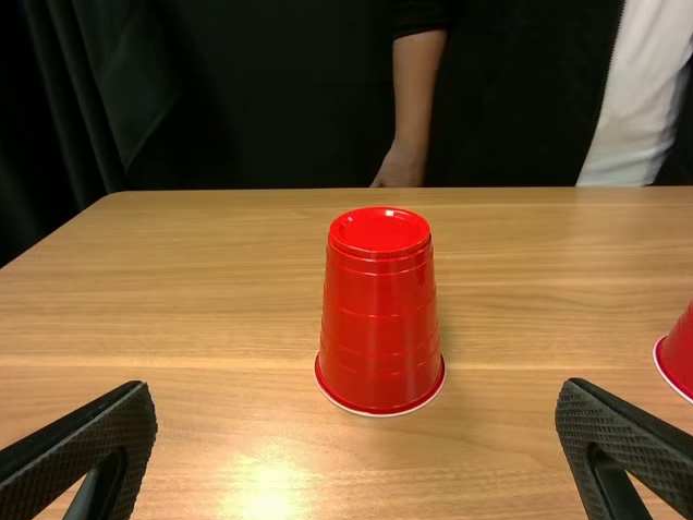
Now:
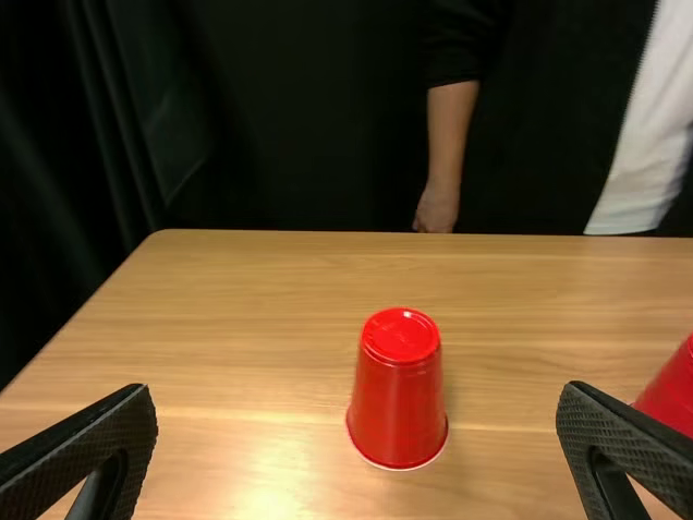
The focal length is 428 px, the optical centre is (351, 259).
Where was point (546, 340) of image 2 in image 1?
[554, 278]
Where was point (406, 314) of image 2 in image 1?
[388, 213]
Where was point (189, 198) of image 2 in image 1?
[148, 161]
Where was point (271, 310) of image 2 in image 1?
[233, 259]
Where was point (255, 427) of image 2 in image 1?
[202, 376]
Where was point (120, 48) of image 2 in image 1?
out of view
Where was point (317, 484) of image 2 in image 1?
[278, 435]
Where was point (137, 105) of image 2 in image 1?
[87, 50]
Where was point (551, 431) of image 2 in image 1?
[570, 368]
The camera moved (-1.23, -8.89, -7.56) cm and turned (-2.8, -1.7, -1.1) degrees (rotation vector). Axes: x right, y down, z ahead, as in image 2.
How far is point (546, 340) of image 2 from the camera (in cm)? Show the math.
Match in image 1: (554, 278)
Lens distortion: small
Without the rotation = (554, 278) rotated by (2.8, 1.7, 1.1) degrees = (569, 261)
Disparity in y = 261 - 340 = -79 px
Pixels from centre = 261 - 259 = 2 px
Depth = (focal length * move down - pixels from centre * move ahead) / disparity = (428 * (-8.89) - 2 * (-7.56)) / (-79) = (-3804.92 - (-15.12)) / (-79) = -3789.8 / (-79) = 48.0 cm
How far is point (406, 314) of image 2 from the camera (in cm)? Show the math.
Match in image 1: (388, 213)
Lens distortion: small
Without the rotation = (388, 213) rotated by (2.8, 1.7, 1.1) degrees = (402, 192)
Disparity in y = 192 - 314 = -122 px
Pixels from centre = 192 - 259 = -67 px
Depth = (focal length * move down - pixels from centre * move ahead) / disparity = (428 * (-8.89) - (-67) * (-7.56)) / (-122) = (-3804.92 - 506.52) / (-122) = -4311.44 / (-122) = 35.3 cm
